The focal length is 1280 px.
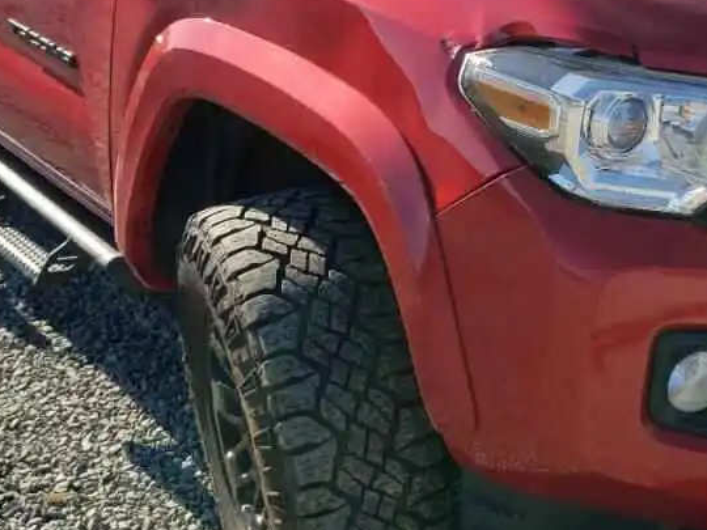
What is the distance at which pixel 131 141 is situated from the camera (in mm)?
2582

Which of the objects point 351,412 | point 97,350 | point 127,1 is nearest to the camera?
point 351,412

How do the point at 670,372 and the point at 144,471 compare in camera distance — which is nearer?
the point at 670,372

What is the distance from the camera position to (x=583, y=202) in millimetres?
1728

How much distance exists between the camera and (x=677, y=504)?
6.04 feet

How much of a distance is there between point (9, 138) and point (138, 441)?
36.1 inches

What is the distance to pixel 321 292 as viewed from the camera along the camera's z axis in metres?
2.10

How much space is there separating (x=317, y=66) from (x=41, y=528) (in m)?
1.30

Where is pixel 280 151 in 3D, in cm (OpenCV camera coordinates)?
(-14, -22, 248)

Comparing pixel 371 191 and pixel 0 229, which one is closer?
pixel 371 191

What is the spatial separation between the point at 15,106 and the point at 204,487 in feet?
3.58

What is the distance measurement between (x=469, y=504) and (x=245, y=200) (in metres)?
0.71

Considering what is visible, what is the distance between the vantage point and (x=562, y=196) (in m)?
1.73

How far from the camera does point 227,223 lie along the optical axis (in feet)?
7.46

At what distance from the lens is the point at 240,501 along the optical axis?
2.51 meters

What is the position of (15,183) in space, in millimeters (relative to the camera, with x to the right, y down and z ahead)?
(-855, -213, 3408)

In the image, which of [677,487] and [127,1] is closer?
[677,487]

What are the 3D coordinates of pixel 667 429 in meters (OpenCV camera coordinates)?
(0.44, 0.23, 1.79)

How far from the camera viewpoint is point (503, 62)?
177cm

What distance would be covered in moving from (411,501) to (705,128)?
2.62 ft

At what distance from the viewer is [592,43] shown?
68.1 inches

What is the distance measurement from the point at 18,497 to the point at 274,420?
106 centimetres

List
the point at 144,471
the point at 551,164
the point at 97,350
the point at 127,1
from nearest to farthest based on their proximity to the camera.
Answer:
the point at 551,164 < the point at 127,1 < the point at 144,471 < the point at 97,350
